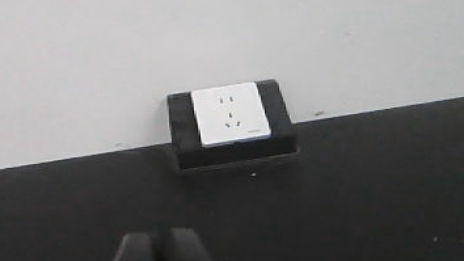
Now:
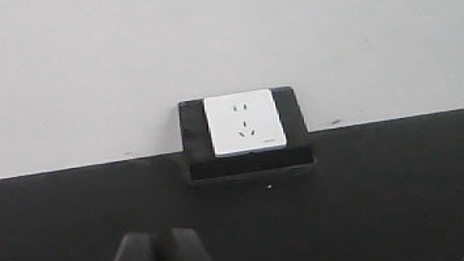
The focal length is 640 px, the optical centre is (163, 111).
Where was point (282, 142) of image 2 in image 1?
[266, 132]
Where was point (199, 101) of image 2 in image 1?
[187, 94]
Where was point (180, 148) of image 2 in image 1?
[169, 139]
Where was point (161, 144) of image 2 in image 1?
[151, 136]
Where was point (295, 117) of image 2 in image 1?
[279, 109]
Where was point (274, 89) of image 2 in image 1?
[259, 82]
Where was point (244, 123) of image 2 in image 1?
[230, 115]
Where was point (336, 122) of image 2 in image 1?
[318, 114]
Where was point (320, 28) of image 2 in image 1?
[302, 24]
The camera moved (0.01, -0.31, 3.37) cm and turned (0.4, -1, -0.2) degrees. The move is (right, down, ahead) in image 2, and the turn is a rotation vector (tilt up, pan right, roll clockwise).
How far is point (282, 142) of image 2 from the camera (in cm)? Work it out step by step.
Same point in image 1: (266, 132)
Lens distortion: small
Corrected for the turn = (266, 132) rotated by (-0.4, 1, 0.2) degrees = (277, 137)
Shift in x = 277 - 282 = -5 px, too small to triangulate
Estimated depth ~ 74.6 cm
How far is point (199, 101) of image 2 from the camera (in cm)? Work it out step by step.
Same point in image 1: (187, 94)
Lens distortion: small
Corrected for the turn = (187, 94) rotated by (-0.4, 1, 0.2) degrees = (198, 99)
Shift in y = 99 - 101 = -2 px, too small to triangulate
Estimated depth ~ 79.8 cm
